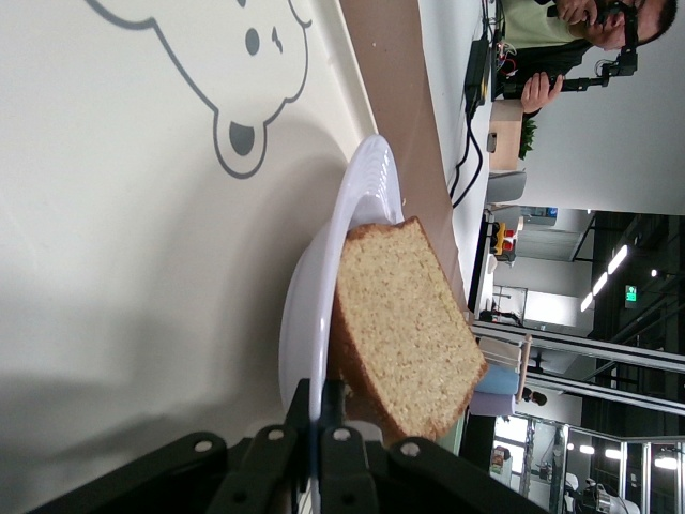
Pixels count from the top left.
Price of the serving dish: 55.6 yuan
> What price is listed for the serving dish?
The serving dish is listed at 55.6 yuan.
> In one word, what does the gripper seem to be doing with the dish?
Gripping
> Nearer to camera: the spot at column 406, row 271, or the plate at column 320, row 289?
the plate at column 320, row 289
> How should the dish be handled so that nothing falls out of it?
Grip its rim firmly and keep it level while moving it slowly.
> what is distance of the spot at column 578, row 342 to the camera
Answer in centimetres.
about 117.2 centimeters
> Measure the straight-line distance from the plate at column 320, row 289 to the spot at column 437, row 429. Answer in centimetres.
about 10.3 centimeters
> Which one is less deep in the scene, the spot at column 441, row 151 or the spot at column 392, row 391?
the spot at column 392, row 391
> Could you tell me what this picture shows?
A gripper holds the rim of a pale dish with a thick slice of bread or cake in it, above a surface with a cartoon bear drawing, in an office-like room.
